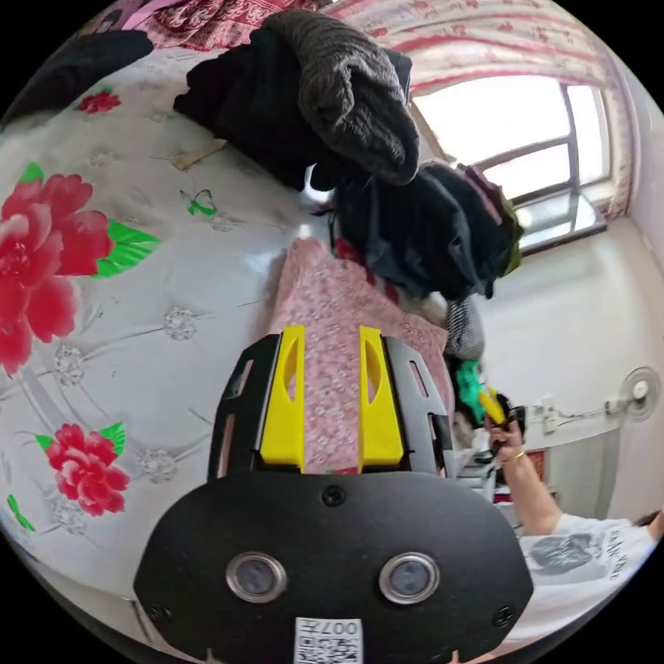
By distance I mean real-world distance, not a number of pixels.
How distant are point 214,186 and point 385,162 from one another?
0.33 meters

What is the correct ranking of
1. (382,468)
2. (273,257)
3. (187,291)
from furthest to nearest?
(273,257) > (187,291) > (382,468)

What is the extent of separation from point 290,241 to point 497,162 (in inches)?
98.18

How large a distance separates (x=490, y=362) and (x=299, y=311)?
268.6 centimetres

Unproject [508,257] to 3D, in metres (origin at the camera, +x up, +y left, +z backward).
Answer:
(0.223, -0.532, -0.500)

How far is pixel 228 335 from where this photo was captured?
0.868 ft

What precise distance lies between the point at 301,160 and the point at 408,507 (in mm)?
494

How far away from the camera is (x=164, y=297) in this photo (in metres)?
0.21

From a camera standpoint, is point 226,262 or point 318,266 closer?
point 226,262

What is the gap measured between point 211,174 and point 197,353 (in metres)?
0.30

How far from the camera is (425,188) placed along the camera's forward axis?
459 millimetres

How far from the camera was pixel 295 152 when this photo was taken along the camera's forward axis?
1.055ft

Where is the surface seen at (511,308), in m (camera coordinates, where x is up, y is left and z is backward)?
(0.284, -2.172, -2.074)

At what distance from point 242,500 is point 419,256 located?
0.60m

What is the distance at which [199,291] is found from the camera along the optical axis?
0.24m

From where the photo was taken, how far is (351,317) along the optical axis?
43.5cm

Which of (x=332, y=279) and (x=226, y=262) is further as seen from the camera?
(x=332, y=279)

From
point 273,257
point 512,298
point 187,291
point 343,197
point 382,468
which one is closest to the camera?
point 382,468

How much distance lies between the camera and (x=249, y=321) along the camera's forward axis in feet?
0.96

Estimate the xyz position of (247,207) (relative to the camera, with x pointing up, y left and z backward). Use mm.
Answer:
(216, 149, -328)

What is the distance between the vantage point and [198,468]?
191 millimetres

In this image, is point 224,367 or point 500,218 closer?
point 224,367

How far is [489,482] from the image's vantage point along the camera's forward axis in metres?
1.73
